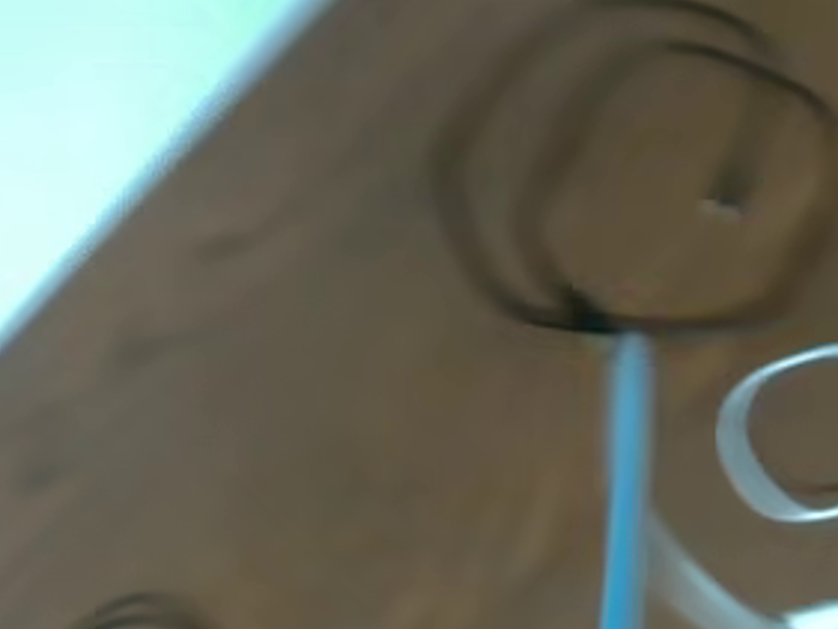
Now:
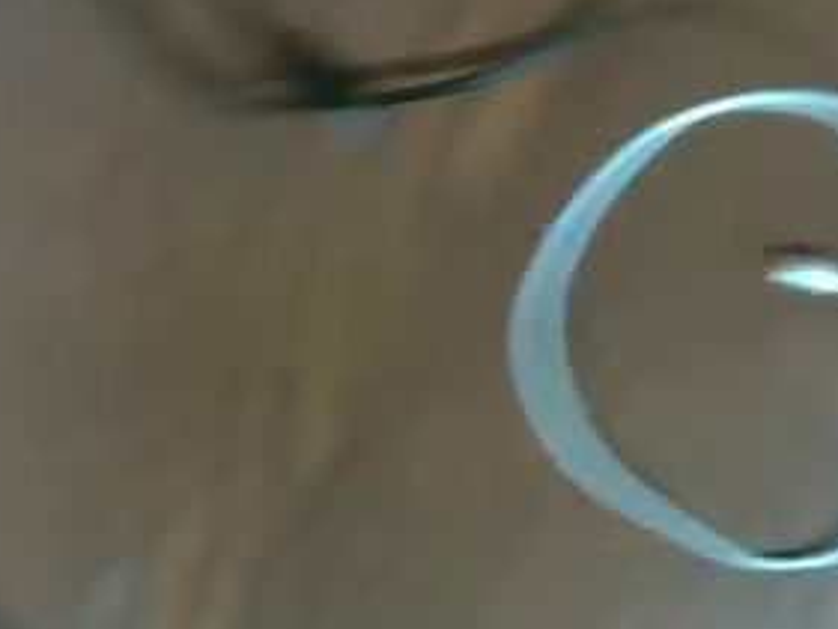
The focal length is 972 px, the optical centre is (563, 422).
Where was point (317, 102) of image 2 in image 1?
[580, 327]
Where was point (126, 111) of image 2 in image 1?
[447, 315]
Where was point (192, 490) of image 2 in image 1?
[424, 572]
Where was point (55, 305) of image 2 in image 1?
[355, 431]
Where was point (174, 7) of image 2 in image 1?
[497, 259]
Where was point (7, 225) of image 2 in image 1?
[336, 374]
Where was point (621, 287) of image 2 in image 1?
[769, 463]
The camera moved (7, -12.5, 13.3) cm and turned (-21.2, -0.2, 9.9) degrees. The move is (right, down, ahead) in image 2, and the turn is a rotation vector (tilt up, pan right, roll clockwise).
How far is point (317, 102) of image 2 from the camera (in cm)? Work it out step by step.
In image 1: (580, 327)
Lens distortion: small
Corrected for the turn = (580, 327) rotated by (21.2, 0.2, -9.9) degrees = (533, -69)
Parallax in x = 533 − 317 = 216 px
Pixels from centre = 533 − 563 = -30 px
Depth = (focal length × move right − pixels from centre × move ahead) / parallax = (972 × 7 − (-30) × 13.3) / 216 = (6804 − (-399)) / 216 = 7203 / 216 = 33.3 cm
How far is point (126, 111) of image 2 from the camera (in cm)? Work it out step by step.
In image 1: (447, 315)
Lens distortion: small
Corrected for the turn = (447, 315) rotated by (21.2, 0.2, -9.9) degrees = (385, -56)
Parallax in x = 385 − 126 = 259 px
Pixels from centre = 385 − 563 = -178 px
Depth = (focal length × move right − pixels from centre × move ahead) / parallax = (972 × 7 − (-178) × 13.3) / 259 = (6804 − (-2367.4)) / 259 = 9171.4 / 259 = 35.4 cm
